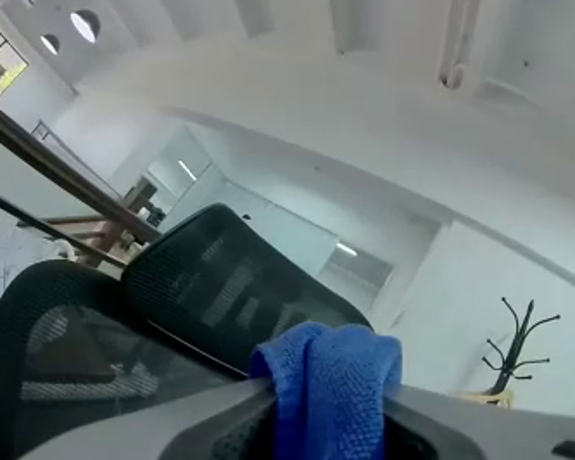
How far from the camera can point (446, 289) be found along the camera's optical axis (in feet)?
4.42

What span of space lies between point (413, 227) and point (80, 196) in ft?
12.15

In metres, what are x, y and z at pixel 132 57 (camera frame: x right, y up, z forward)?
(-3.009, 3.302, 4.200)

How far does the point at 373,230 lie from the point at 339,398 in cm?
378.3

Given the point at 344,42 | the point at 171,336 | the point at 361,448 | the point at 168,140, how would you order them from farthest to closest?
the point at 168,140 → the point at 344,42 → the point at 171,336 → the point at 361,448

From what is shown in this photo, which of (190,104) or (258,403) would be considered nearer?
(258,403)

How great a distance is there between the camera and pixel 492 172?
153.6cm

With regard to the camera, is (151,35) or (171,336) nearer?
(171,336)

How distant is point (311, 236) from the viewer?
3.92 m

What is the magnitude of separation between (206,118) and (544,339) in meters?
3.42

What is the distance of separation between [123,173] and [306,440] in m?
3.92

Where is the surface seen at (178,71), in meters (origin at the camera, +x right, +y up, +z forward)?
(-1.580, 2.269, 3.359)

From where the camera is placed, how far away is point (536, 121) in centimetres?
160.9

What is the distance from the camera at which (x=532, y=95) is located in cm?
138.3

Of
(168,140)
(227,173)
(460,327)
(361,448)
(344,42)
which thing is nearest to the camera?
(361,448)

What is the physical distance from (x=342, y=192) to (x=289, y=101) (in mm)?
1922

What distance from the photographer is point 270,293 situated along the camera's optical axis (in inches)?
13.44

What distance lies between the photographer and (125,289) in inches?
8.50

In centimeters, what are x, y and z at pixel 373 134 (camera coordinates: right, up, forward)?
(67.1, 76.9, 194.2)

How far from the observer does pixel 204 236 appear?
0.857ft

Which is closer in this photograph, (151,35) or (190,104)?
(190,104)

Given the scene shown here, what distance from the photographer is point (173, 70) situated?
3437mm

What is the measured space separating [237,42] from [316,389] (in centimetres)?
427.7
